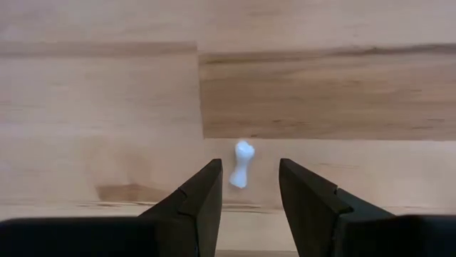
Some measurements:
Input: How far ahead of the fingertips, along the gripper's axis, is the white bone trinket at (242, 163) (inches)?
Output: 0.3 inches.
